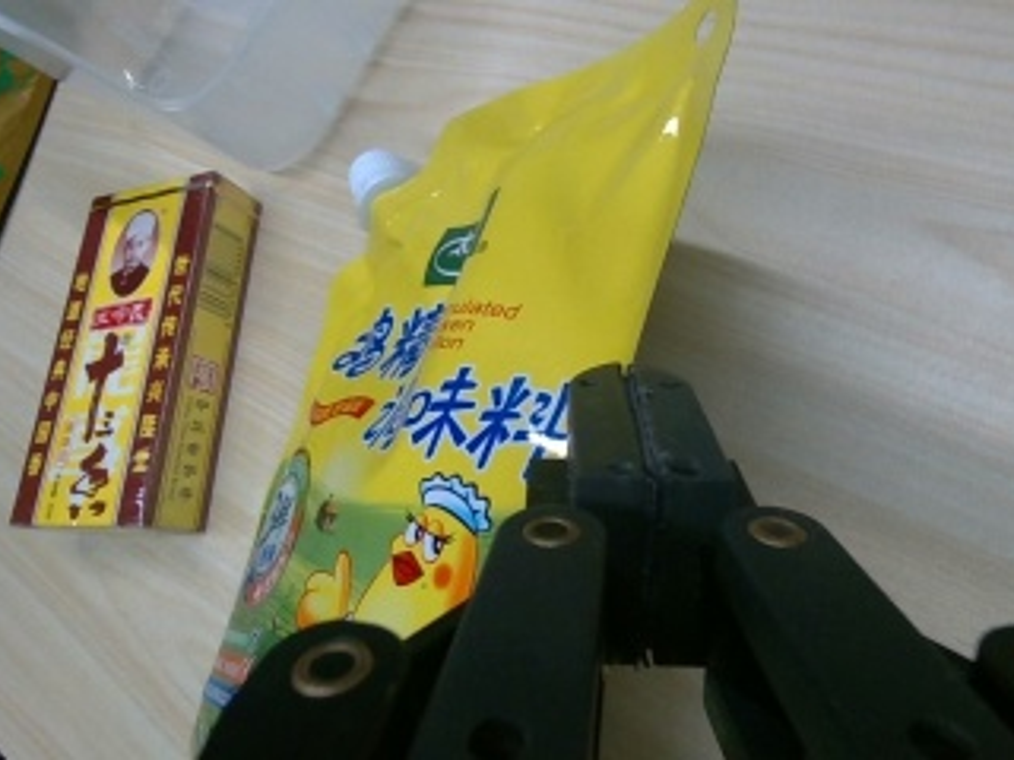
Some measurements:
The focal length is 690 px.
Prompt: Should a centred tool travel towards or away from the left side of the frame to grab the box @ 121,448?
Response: Towards.

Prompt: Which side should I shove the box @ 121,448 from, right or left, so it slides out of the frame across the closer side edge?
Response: Right.

